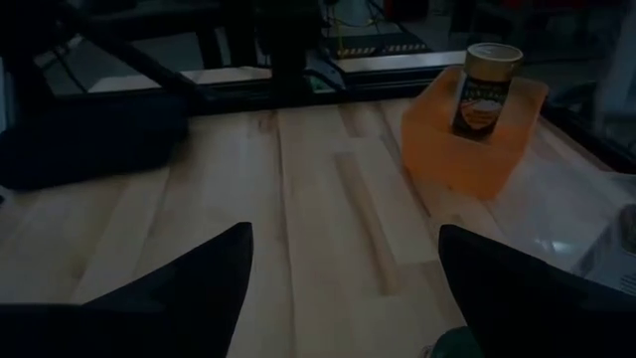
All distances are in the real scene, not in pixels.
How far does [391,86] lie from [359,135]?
0.134 metres

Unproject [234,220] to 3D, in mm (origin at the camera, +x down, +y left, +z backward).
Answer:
(40, 89, -331)

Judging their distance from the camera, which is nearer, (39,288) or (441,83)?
(39,288)

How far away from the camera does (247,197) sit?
0.356 m

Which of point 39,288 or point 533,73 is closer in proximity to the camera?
point 39,288

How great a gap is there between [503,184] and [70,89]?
635mm

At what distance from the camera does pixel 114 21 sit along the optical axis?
0.708 m

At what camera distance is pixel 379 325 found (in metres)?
0.246

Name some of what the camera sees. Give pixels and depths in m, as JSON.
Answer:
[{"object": "tan-topped jar", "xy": [487, 89], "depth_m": 0.369}]

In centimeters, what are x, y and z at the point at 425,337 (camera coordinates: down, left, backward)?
(11.6, -7.8, -23.8)

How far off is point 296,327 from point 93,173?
0.309 meters

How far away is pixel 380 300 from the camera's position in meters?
0.261

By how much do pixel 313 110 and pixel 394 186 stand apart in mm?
199

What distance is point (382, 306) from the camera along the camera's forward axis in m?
0.257

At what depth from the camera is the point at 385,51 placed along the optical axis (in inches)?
118.13

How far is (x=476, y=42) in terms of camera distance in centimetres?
296.7

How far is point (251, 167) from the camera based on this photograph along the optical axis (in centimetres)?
39.6

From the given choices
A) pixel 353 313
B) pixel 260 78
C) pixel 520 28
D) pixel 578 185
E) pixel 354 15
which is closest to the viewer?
pixel 353 313
